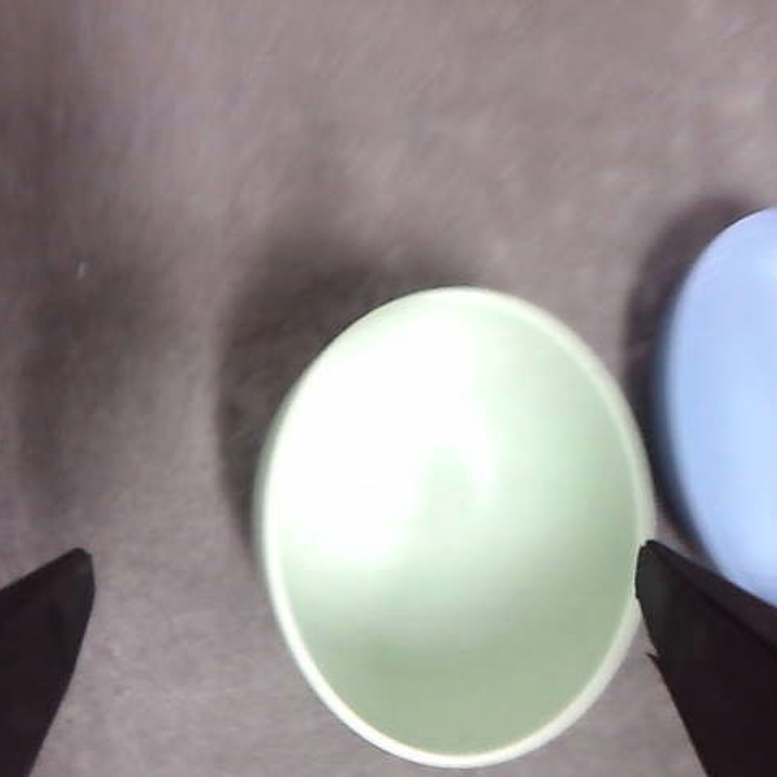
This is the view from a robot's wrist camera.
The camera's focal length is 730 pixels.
Q1. The distance from the gripper fingertips to the plate at x=771, y=413 is what?
1) 306 mm
2) 213 mm
A1. 1)

Q2. Give the lateral move that would center the gripper on the bowl at x=454, y=517.
1) right 31 mm
2) left 31 mm
A2. 1)

Q3. how far forward must the claw go to be level with the bowl at x=454, y=517
1) 22 mm
2) 40 mm
3) 72 mm
4) 132 mm
A3. 4)

